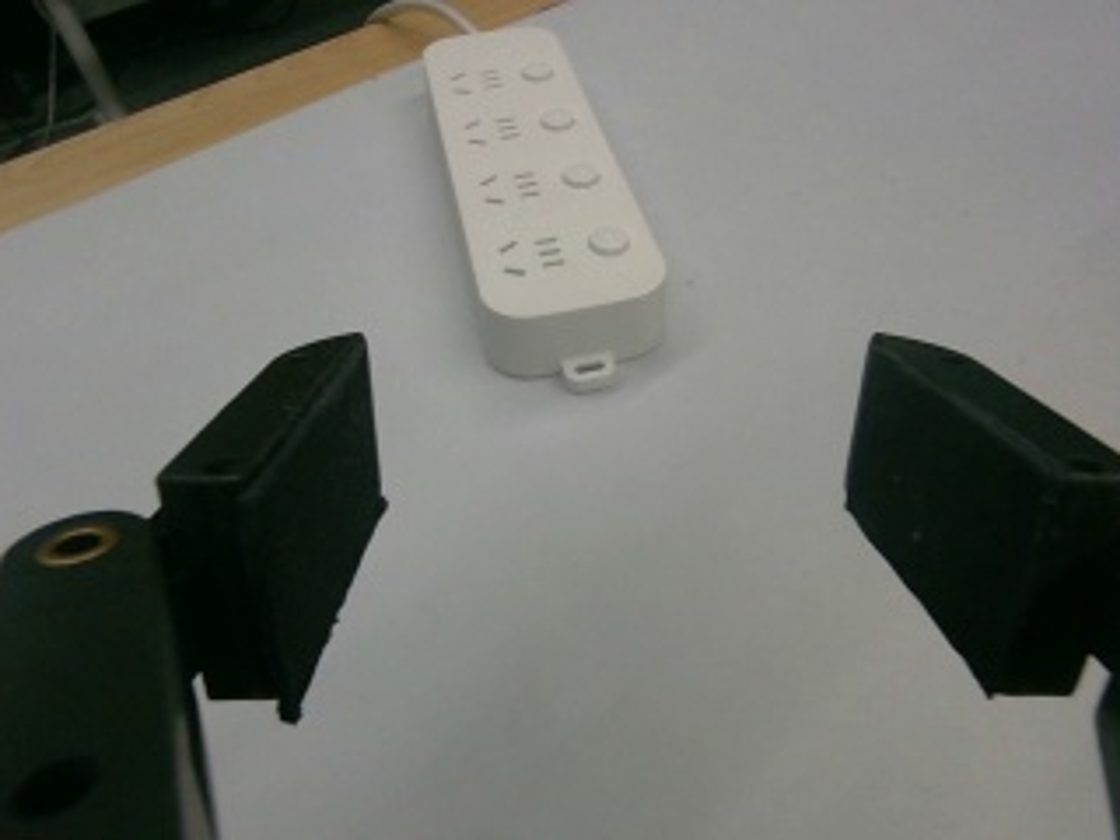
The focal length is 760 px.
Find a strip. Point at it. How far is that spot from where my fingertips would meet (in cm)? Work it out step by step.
Where the fingertips would meet: at (597, 387), depth ≈ 10.8 cm
Strip: at (547, 201), depth ≈ 29.5 cm
Ahead = object depth - fingertip depth = 29.5 - 10.8 = 18.7 cm
Right of the fingertips ≈ -1.1 cm
Down from the fingertips ≈ -8.1 cm
Total distance = √(ahead² + right² + down²) = √(18.7² + (-1.1)² + (-8.1)²) = 20.4 cm
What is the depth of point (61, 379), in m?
0.292
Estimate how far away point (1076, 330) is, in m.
0.288
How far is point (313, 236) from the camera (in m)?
0.338
